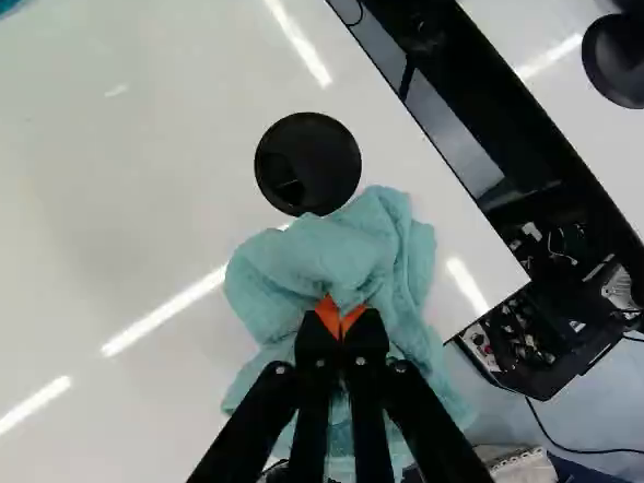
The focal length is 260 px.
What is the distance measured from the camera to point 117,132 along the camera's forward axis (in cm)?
24.1

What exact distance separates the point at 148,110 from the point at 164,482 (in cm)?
31.0

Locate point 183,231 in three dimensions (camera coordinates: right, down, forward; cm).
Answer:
(-11.4, -0.8, 22.8)

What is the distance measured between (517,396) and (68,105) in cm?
134.7

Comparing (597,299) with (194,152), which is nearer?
(194,152)

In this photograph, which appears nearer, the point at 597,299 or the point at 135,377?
the point at 135,377

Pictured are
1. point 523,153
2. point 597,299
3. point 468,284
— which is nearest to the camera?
point 468,284

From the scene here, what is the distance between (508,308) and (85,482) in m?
0.938

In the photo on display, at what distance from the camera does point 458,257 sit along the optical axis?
20.5 cm

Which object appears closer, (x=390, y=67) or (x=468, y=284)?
(x=468, y=284)

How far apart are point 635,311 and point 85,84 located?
3.289 feet

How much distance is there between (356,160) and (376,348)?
0.156 metres

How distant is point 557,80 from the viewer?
0.682 ft

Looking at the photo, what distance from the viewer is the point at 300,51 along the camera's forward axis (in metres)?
0.235

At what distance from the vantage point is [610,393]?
86.4 centimetres

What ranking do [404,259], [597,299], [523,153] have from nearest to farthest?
1. [404,259]
2. [523,153]
3. [597,299]

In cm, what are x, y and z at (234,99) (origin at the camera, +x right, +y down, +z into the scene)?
(-7.3, -12.0, 23.5)

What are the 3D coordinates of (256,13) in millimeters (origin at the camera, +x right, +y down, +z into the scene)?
(-56, -198, 242)

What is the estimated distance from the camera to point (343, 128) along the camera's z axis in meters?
0.225

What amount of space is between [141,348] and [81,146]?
7.10 inches

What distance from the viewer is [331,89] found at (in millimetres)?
229

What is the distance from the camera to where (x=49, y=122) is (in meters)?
0.248

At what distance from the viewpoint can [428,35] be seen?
0.774ft
